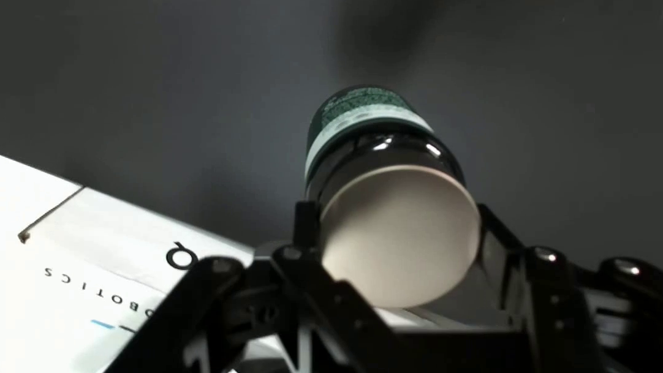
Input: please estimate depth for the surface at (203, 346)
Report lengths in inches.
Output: 3.6 in or so.
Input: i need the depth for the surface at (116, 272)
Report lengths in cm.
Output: Around 37.6 cm.
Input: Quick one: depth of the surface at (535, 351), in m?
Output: Roughly 0.087 m from the viewpoint.
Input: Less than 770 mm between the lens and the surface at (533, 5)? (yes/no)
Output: yes
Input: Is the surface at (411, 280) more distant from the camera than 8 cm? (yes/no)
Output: yes
